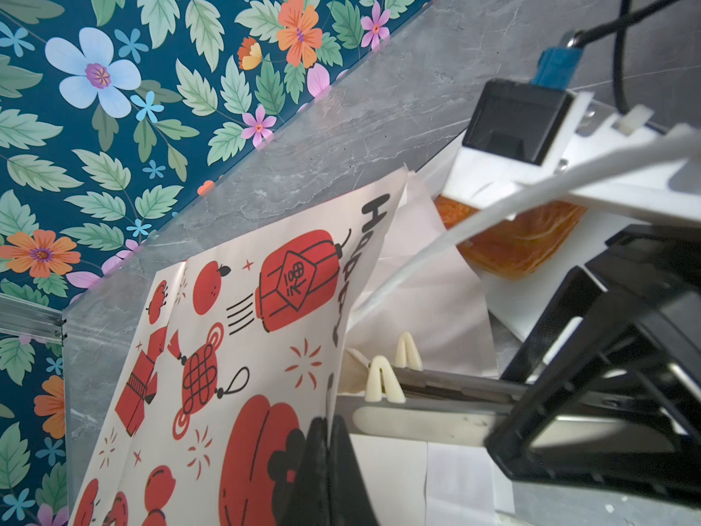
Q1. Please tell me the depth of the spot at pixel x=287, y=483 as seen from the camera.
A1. 10.7 centimeters

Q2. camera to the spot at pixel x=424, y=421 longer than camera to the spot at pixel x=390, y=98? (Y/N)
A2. N

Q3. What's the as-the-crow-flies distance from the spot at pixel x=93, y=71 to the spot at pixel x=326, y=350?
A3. 43.7 centimeters

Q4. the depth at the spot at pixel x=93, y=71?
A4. 32.9 centimeters

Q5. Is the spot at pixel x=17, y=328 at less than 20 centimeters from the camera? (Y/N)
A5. N

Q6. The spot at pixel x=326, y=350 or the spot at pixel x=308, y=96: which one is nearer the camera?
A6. the spot at pixel x=326, y=350

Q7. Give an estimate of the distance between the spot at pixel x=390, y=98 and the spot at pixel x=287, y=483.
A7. 44.1 centimeters

